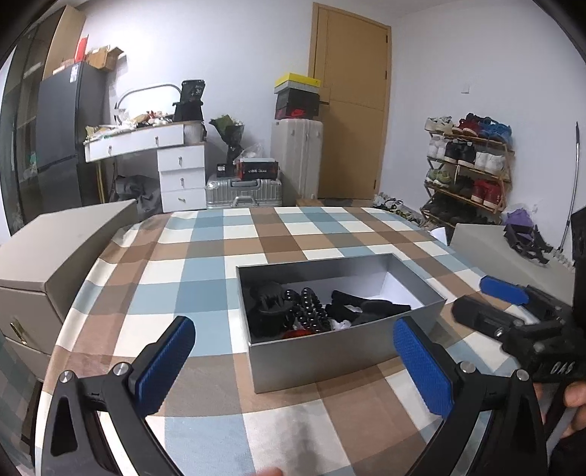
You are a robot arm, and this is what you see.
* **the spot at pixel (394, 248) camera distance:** 16.8in.
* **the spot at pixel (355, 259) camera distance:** 9.8in.
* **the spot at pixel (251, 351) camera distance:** 5.2in.
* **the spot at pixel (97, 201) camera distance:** 53.7in.
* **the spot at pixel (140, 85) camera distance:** 54.1in.
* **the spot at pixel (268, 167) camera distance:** 54.7in.
